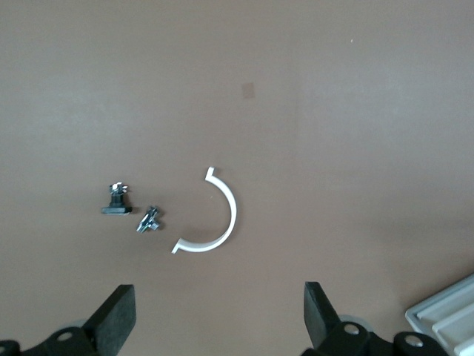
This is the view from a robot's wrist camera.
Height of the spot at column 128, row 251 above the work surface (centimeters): 0
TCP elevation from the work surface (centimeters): 42
